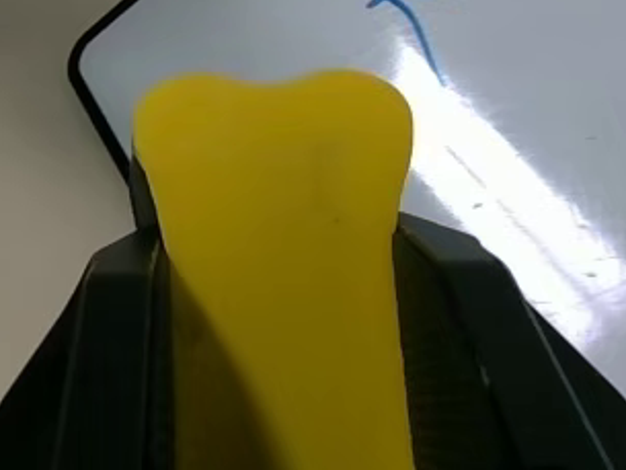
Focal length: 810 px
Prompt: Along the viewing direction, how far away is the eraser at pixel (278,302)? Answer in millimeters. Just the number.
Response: 89

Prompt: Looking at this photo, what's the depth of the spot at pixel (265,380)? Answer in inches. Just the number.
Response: 3

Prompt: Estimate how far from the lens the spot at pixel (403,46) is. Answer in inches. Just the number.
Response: 8

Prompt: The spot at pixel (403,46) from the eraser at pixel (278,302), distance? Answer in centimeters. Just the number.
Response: 14

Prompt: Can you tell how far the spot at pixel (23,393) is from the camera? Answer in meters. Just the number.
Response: 0.07

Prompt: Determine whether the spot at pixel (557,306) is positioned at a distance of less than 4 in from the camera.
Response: no

